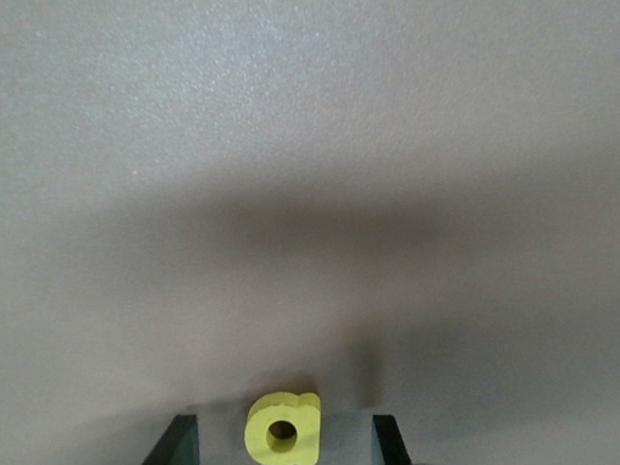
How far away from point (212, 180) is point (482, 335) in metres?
0.100

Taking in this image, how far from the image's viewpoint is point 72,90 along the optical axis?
0.443ft

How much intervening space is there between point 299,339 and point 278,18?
95 millimetres

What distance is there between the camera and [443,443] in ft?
0.527

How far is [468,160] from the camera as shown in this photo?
143 millimetres

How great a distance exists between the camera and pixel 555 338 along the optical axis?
0.155 meters

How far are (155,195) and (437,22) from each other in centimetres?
9.5

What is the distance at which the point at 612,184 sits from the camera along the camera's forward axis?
0.146 meters

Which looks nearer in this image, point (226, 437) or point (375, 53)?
point (375, 53)

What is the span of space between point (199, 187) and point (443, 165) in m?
0.073

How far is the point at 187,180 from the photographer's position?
0.461 feet

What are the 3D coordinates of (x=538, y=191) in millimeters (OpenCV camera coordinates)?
(71, -13, 146)

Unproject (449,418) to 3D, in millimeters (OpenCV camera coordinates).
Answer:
(48, 64, 159)

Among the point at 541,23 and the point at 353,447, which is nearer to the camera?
the point at 541,23

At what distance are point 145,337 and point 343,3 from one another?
0.116 meters

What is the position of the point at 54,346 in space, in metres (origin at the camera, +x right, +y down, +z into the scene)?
(-0.081, 0.036, 0.148)

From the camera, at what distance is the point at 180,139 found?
139 millimetres

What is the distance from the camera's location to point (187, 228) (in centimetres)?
14.3

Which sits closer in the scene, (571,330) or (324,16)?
(324,16)

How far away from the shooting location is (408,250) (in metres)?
0.147

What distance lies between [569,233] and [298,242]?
0.282ft
